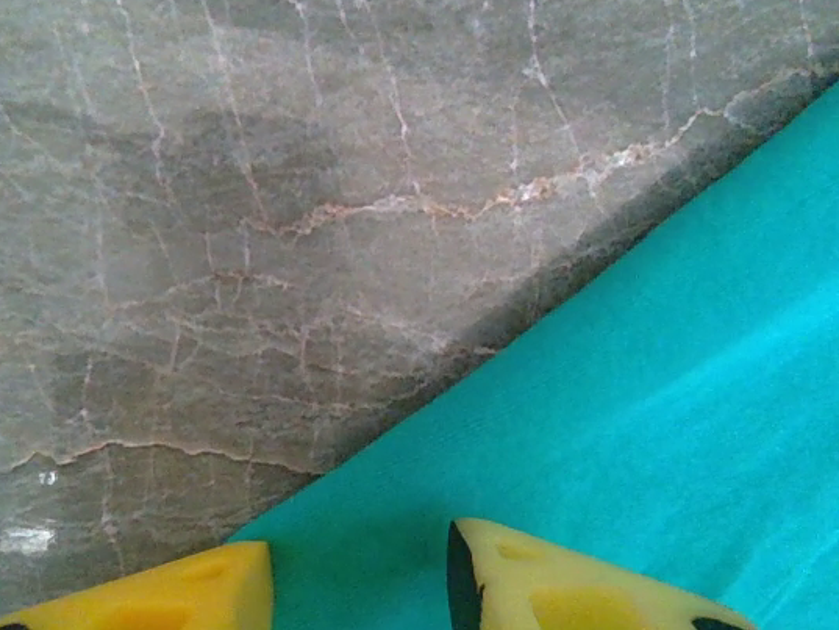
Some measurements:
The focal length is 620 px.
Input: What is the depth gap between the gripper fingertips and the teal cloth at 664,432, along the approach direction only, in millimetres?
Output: ~14 mm
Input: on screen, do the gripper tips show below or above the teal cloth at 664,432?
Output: below
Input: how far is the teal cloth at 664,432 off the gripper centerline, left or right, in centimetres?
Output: 5.0 cm right
